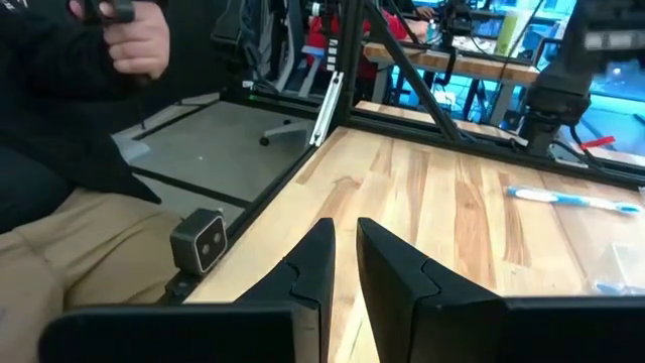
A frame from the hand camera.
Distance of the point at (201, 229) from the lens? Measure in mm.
roughly 294 mm

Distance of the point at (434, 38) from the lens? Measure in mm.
roughly 1575 mm

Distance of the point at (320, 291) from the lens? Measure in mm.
roughly 62 mm

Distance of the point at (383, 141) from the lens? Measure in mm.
roughly 622 mm

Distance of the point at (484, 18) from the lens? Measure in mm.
roughly 1571 mm

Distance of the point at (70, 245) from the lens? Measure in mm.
roughly 351 mm

